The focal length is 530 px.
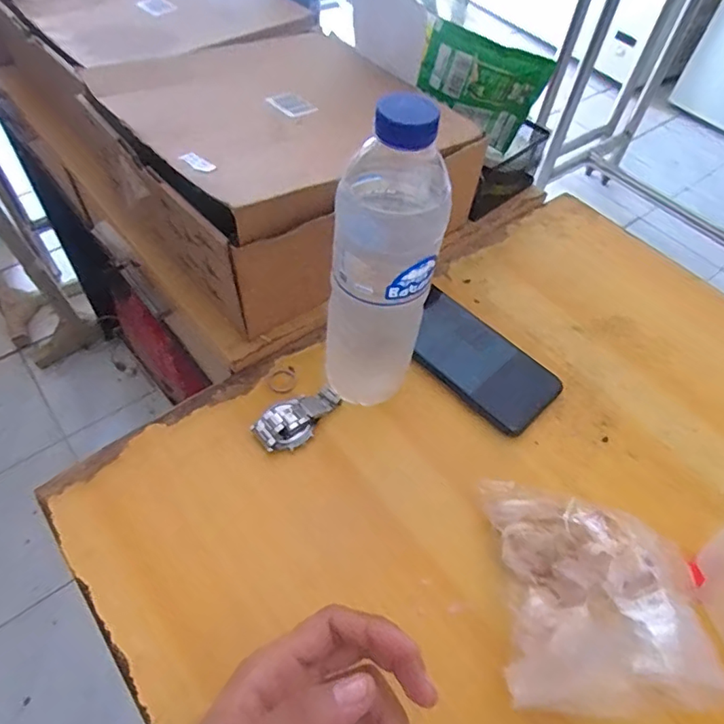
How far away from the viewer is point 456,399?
420mm

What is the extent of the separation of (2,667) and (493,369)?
102.8 cm

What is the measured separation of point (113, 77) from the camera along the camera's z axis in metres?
0.453

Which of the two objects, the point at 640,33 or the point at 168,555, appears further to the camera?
the point at 640,33

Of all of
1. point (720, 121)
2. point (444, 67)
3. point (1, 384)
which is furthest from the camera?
point (720, 121)

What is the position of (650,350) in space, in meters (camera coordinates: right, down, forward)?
(0.258, -0.010, 0.475)

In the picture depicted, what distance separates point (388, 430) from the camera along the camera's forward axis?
16.04 inches

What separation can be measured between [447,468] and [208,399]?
188 mm

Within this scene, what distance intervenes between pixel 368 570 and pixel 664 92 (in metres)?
2.529

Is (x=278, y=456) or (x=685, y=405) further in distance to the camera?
(x=685, y=405)

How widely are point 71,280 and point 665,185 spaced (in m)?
1.936

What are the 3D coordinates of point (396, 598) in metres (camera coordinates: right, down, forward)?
(0.022, 0.151, 0.339)

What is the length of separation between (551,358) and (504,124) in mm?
241

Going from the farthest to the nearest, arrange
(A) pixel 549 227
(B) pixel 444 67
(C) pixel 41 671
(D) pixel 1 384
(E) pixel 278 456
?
(D) pixel 1 384 > (C) pixel 41 671 > (A) pixel 549 227 > (B) pixel 444 67 > (E) pixel 278 456

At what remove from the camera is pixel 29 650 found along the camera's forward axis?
941 millimetres

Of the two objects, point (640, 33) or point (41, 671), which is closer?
point (41, 671)

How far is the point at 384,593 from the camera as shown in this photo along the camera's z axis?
0.342 meters

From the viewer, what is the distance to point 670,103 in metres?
2.179

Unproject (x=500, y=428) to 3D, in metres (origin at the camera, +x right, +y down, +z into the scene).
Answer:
(0.106, 0.051, 0.408)

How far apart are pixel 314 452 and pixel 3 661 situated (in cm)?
92.0

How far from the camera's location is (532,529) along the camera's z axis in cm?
34.9

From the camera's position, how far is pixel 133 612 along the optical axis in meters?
0.322

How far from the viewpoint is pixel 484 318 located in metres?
0.480
